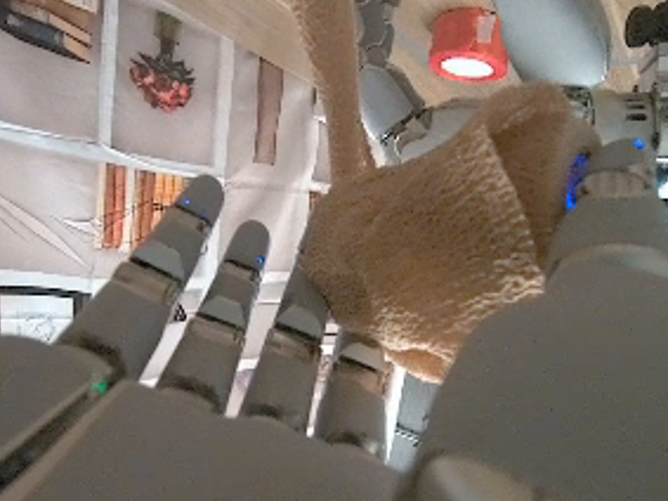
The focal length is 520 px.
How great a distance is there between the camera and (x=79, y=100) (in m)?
0.630

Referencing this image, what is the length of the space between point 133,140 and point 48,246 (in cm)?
16.7

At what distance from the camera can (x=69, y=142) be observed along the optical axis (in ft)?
2.052

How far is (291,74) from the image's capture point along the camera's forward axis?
89.9 centimetres

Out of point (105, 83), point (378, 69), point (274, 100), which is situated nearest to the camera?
point (378, 69)

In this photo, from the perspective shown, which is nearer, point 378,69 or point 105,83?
point 378,69

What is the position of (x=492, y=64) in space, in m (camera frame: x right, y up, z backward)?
(0.168, 0.181, -0.586)

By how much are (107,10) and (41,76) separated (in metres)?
0.118

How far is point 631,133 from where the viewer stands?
26.5cm

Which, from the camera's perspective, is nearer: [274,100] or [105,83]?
[105,83]

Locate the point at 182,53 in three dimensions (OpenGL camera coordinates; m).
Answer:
(-0.209, 0.247, -0.736)

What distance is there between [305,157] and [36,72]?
45.8cm

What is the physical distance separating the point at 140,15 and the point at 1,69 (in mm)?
190

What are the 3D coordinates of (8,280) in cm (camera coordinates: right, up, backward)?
(-38.0, -3.3, -59.7)

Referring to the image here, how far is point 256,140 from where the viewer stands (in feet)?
2.800

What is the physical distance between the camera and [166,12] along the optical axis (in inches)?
27.84

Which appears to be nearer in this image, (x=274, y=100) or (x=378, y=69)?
(x=378, y=69)

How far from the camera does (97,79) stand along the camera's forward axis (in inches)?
25.53

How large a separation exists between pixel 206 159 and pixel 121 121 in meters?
0.138

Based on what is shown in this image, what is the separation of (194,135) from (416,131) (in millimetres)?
560

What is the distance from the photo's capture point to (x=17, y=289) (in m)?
0.605

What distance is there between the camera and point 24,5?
0.573 m

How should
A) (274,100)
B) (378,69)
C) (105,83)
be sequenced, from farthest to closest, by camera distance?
(274,100), (105,83), (378,69)
